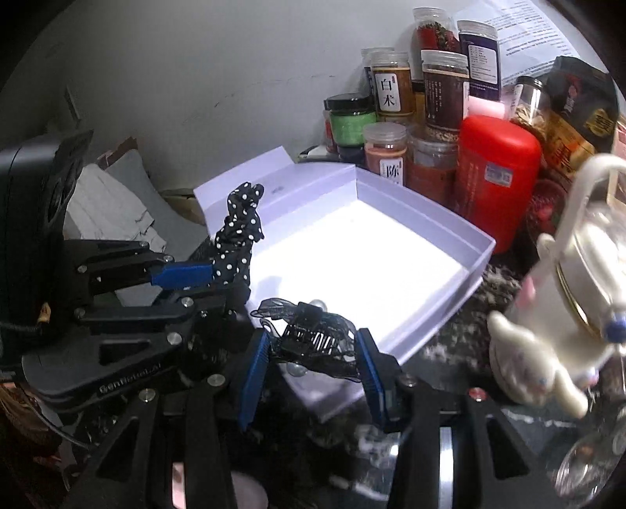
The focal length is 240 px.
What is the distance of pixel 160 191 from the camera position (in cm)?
98.5

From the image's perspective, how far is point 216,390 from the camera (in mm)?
68

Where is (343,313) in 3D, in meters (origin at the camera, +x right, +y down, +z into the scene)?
(0.033, 0.042, 0.237)

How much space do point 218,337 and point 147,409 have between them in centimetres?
20.5

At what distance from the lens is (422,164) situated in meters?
0.264

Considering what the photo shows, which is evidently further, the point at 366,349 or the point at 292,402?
the point at 292,402

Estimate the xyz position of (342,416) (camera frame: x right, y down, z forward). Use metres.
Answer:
(0.026, 0.121, 0.173)

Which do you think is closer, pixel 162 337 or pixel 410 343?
pixel 162 337

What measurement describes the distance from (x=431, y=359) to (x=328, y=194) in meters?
0.248

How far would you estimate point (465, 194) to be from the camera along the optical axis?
219 millimetres

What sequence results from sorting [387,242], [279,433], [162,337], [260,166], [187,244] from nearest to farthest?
[162,337] < [279,433] < [387,242] < [260,166] < [187,244]

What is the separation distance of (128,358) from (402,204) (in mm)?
306

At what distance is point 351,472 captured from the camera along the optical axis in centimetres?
13.8

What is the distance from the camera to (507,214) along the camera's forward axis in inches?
7.45

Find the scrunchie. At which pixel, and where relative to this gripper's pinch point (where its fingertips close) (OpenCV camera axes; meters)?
(241, 231), offset (-0.047, -0.062, 0.023)

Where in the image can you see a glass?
[587, 462]

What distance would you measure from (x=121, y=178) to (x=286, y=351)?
99.2 cm

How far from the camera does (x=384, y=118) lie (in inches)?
11.61

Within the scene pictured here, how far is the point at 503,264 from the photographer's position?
0.228m

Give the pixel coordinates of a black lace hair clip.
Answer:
(313,339)
